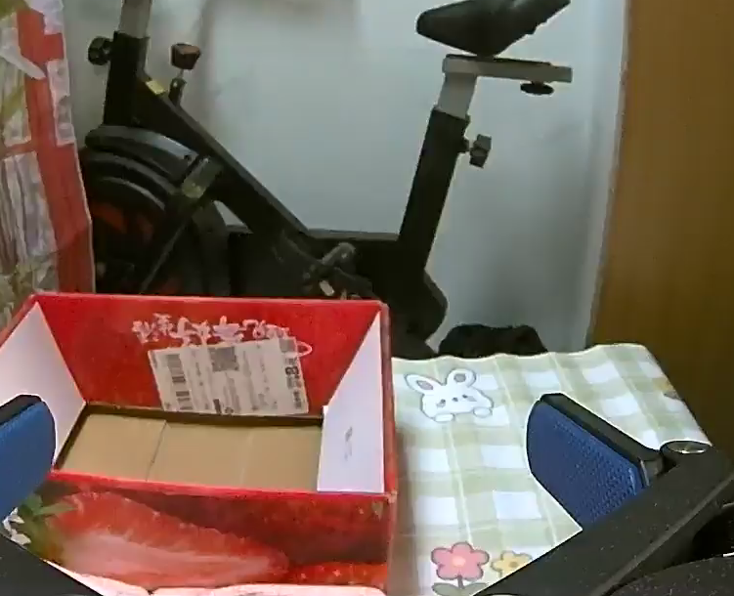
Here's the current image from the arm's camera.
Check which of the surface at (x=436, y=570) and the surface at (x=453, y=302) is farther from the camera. the surface at (x=453, y=302)
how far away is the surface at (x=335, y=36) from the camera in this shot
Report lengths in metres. roughly 1.40 metres
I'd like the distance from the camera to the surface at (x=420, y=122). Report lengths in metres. roughly 1.44 metres
